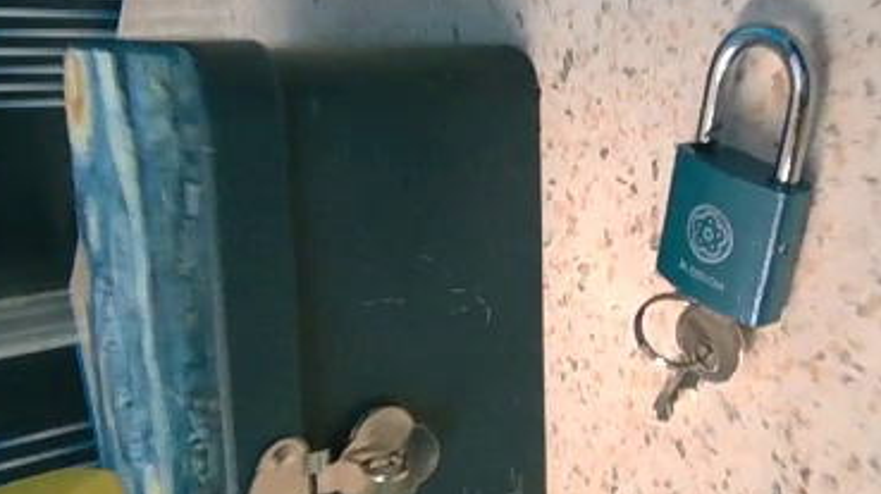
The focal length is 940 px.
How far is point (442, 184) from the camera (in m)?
0.195
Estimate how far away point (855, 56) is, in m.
0.143
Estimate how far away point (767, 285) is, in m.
0.151
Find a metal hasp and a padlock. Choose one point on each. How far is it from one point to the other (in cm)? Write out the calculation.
Metal hasp: at (392, 454), depth ~ 19.2 cm
Padlock: at (736, 208), depth ~ 15.2 cm
Gap across the image ~ 8.3 cm
Depth gap = 19.2 - 15.2 = 4.0 cm
Distance = sqrt(gap across the image**2 + depth gap**2) = sqrt(8.3**2 + 4.0**2) = 9.2 cm
